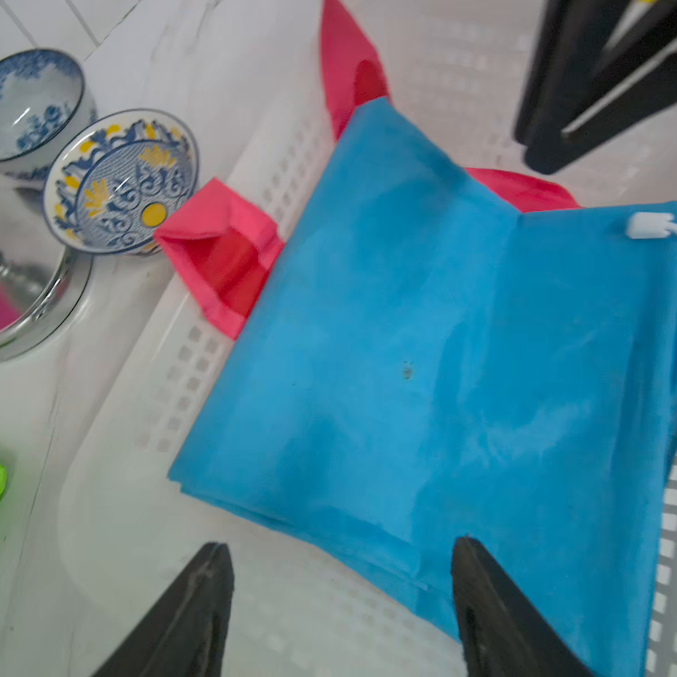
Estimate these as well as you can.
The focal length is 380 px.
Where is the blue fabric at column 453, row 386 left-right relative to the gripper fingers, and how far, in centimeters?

7.1 cm to the right.

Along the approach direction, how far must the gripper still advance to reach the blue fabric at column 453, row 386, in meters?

0.114 m.

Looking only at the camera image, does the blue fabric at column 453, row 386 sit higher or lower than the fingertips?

Higher.

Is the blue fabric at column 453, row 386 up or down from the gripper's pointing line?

Down.

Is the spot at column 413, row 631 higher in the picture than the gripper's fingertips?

No.

